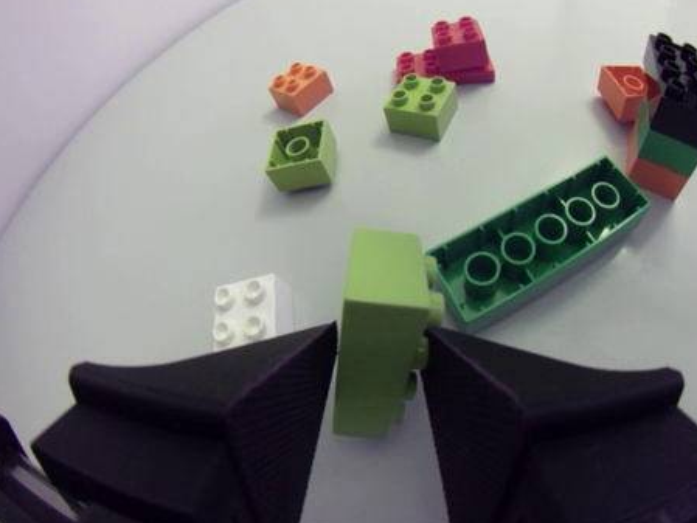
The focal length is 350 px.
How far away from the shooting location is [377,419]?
0.359 feet

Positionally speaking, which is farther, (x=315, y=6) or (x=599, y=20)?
(x=315, y=6)

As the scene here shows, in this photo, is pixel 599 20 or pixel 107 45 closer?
pixel 599 20

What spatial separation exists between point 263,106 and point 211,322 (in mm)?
166

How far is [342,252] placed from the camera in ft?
0.54

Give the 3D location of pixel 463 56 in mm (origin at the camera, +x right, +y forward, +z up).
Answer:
(67, 175, 121)

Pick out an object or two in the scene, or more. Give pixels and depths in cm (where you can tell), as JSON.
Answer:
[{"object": "long green brick", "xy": [547, 239]}, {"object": "lime brick", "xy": [390, 287], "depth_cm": 8.5}]

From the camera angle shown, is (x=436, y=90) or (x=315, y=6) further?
(x=315, y=6)

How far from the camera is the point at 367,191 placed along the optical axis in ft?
0.58

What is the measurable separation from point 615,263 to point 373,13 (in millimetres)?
300

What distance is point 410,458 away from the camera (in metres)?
0.12

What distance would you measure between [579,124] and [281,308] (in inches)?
7.24

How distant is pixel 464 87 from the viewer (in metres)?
0.19

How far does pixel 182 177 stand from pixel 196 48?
273 millimetres

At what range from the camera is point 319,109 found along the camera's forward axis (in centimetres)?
22.2

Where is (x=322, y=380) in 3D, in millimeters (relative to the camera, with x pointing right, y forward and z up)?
(-8, 97, -34)

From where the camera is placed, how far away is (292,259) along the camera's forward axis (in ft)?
0.57

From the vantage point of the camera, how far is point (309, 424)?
85mm
